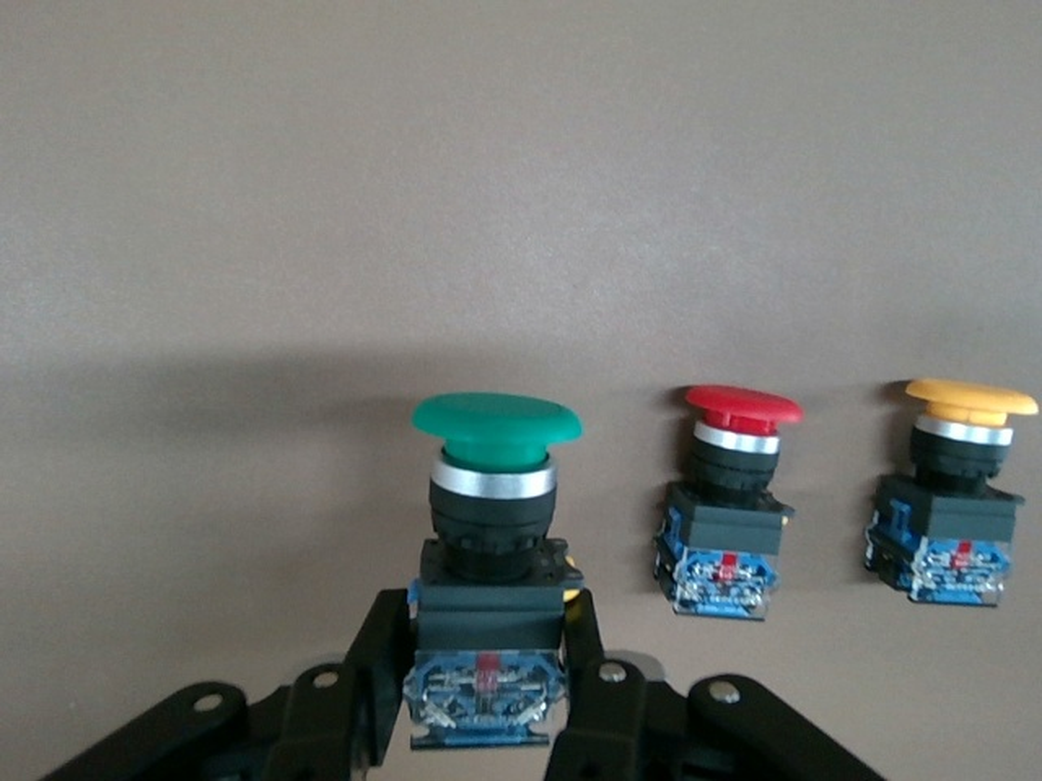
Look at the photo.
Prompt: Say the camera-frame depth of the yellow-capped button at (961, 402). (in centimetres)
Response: ~21.1 centimetres

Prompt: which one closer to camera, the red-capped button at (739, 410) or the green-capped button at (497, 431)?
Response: the green-capped button

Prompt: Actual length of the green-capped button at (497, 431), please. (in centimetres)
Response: ~3.3 centimetres

